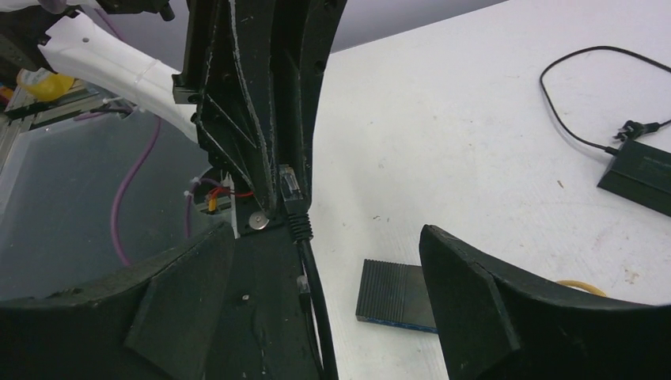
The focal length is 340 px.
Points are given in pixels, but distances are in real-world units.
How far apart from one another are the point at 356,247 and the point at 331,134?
19.8 cm

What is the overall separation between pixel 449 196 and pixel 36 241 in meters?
0.646

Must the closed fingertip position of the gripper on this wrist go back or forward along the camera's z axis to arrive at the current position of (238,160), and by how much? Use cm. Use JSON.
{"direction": "forward", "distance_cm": 5.1}

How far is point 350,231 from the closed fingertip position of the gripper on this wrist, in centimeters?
30.9

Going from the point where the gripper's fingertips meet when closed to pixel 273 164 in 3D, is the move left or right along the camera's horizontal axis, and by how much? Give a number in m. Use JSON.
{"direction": "left", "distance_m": 0.028}

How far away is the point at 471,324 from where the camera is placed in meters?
0.097

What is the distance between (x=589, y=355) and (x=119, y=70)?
46.5 cm

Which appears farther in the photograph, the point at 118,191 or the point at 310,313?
the point at 118,191

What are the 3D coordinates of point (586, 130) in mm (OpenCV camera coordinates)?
(350, -82, 468)

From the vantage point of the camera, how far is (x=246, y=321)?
0.414m

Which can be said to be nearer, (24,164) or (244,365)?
(244,365)

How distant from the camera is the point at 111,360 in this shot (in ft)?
0.220

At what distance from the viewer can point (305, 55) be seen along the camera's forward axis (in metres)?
0.176

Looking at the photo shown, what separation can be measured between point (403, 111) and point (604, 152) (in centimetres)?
27.7

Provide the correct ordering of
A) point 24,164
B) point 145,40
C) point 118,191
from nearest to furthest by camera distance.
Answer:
point 118,191
point 145,40
point 24,164

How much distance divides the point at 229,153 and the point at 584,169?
1.484ft

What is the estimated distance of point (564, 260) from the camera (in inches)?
15.17

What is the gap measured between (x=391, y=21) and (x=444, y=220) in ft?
1.465

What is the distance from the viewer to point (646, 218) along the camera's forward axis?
0.392m

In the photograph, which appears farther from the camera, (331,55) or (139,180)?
(331,55)

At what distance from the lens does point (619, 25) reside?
55.9 centimetres

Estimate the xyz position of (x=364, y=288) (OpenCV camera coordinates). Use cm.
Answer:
(3.5, 11.1, 38.5)

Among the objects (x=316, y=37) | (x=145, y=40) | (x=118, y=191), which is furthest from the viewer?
(x=145, y=40)

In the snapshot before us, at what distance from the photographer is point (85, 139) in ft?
2.183

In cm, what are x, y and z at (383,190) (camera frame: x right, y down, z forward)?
(7.0, 0.1, 47.9)

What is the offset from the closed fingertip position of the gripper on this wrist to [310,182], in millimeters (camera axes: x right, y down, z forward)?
(-9, -22, 40)

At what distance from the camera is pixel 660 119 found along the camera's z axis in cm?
45.5
